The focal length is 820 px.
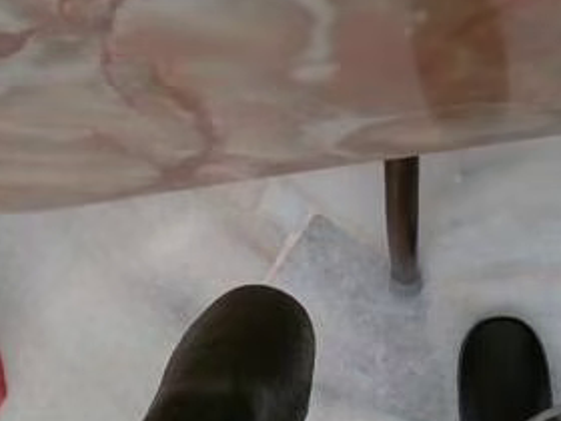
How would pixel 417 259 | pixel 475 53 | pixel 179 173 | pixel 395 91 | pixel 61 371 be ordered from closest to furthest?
1. pixel 475 53
2. pixel 395 91
3. pixel 179 173
4. pixel 417 259
5. pixel 61 371

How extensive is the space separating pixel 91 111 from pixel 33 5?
0.259 ft

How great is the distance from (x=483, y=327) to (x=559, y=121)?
0.301m

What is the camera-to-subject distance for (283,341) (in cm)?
9.6

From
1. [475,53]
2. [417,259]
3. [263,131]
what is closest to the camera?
[475,53]

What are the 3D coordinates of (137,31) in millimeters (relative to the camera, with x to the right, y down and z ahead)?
(-36, -45, 224)

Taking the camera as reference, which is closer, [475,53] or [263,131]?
[475,53]

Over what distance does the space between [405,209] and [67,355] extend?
336 millimetres

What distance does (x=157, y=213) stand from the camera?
0.694 meters

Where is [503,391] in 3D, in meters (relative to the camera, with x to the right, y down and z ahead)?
(0.167, 0.136, 0.586)

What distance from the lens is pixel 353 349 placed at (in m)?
0.646

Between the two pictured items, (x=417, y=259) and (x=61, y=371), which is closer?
(x=417, y=259)

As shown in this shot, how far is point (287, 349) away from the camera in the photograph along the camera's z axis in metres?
0.096

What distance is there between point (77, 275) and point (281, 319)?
0.628 metres

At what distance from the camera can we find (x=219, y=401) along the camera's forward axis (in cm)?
7.6

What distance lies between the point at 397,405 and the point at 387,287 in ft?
0.313

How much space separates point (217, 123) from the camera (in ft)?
1.003

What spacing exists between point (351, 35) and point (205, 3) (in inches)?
1.80

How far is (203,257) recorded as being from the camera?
68.2 centimetres

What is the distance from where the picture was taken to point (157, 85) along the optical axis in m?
0.264

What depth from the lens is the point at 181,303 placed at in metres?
0.682

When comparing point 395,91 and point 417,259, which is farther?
point 417,259

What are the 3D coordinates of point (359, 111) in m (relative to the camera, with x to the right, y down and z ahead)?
(0.030, -0.036, 0.307)
